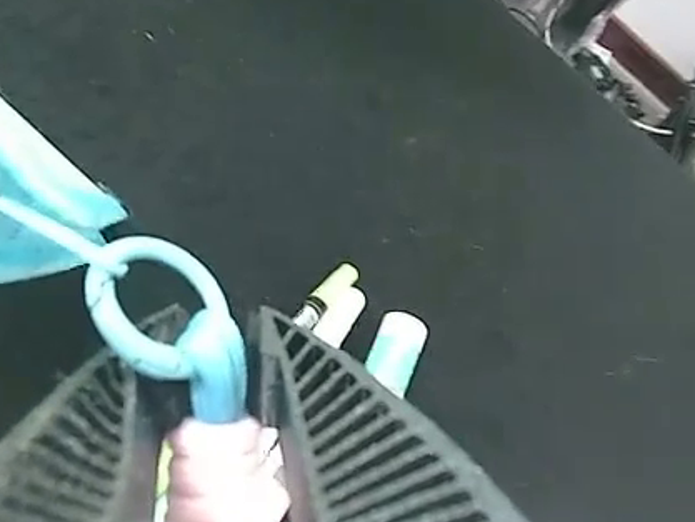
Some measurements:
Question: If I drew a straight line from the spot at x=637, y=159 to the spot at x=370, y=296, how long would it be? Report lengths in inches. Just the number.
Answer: 8.0

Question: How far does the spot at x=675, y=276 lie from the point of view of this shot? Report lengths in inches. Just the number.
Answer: 17.0

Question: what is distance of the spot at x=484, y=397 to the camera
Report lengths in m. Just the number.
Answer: 0.351

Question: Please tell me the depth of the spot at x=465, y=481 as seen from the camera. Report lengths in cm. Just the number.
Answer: 9.6

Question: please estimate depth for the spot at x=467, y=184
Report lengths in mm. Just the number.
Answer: 391

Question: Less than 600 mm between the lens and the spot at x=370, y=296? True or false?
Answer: True

